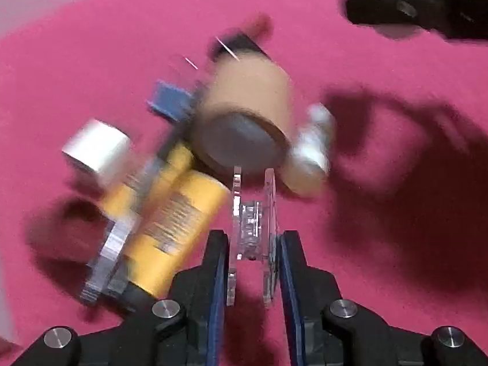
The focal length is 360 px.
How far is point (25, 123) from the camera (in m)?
0.239
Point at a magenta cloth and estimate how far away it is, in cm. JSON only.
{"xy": [455, 211], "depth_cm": 17.9}
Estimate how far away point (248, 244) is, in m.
0.107
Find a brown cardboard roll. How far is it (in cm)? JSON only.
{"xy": [244, 117], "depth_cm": 16.8}
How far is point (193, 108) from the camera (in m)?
0.205
